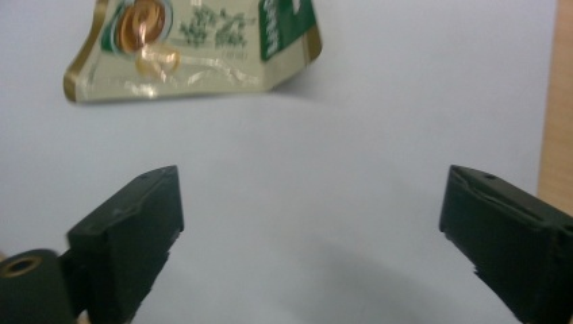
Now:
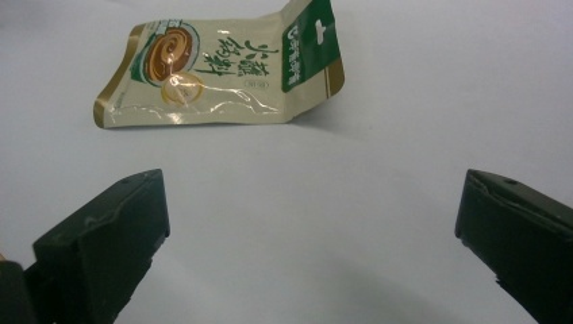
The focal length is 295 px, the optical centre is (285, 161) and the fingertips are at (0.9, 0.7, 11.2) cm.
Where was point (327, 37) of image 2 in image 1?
[304, 3]
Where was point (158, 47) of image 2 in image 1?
[129, 17]
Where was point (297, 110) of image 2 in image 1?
[277, 78]
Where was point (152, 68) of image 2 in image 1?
[123, 38]
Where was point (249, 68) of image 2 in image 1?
[226, 37]
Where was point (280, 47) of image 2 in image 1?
[257, 16]
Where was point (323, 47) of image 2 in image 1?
[300, 15]
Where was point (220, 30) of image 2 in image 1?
out of view
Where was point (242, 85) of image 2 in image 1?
[220, 55]
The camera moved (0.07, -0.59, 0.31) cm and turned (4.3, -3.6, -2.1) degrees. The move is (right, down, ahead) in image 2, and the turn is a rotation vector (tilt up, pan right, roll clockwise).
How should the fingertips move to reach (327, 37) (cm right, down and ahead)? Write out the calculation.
Match in image 1: (304, 3)
Lens distortion: small
Corrected for the turn = (304, 3) rotated by (-4.3, 3.6, 2.1) degrees = (327, 31)
Disparity in y = 31 - 37 = -6 px, too small to triangulate
Estimated depth ~ 19.8 cm
Right of the camera = (x - centre x) * depth / focal length = (327 - 285) * 19.8 / 295 = 2.8 cm
Down from the camera = (y - centre y) * depth / focal length = (37 - 161) * 19.8 / 295 = -8.3 cm
From the fingertips = (right, down, depth) - fingertips = (2.8, -8.3, 19.8) - (0.9, 0.7, 11.2) = (1.9, -9.0, 8.6) cm
Between the fingers? no
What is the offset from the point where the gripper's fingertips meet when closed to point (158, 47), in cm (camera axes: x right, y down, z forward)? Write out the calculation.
Match in image 1: (129, 17)
Lens distortion: small
Corrected for the turn = (129, 17) rotated by (-4.3, 3.6, 2.1) degrees = (161, 42)
Disparity in y = 42 - 47 = -5 px, too small to triangulate
Estimated depth ~ 22.6 cm
Right of the camera = (x - centre x) * depth / focal length = (158 - 285) * 22.6 / 295 = -9.7 cm
Down from the camera = (y - centre y) * depth / focal length = (47 - 161) * 22.6 / 295 = -8.7 cm
From the fingertips = (right, down, depth) - fingertips = (-9.7, -8.7, 22.6) - (0.9, 0.7, 11.2) = (-10.6, -9.4, 11.4) cm
Between the fingers? no
